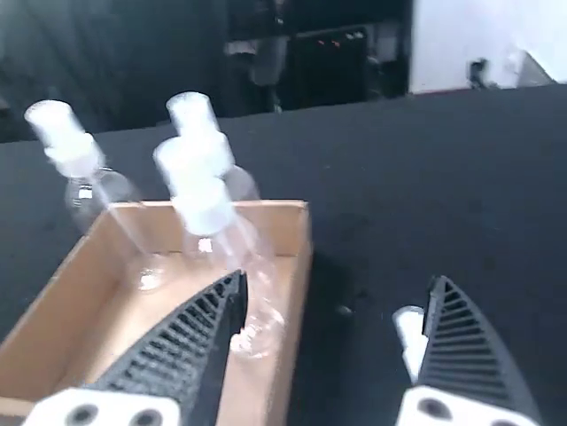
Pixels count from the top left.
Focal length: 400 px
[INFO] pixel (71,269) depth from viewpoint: 25.7cm
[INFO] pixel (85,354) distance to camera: 25.5cm
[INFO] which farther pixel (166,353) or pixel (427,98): Pixel (427,98)
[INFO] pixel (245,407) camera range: 21.4cm
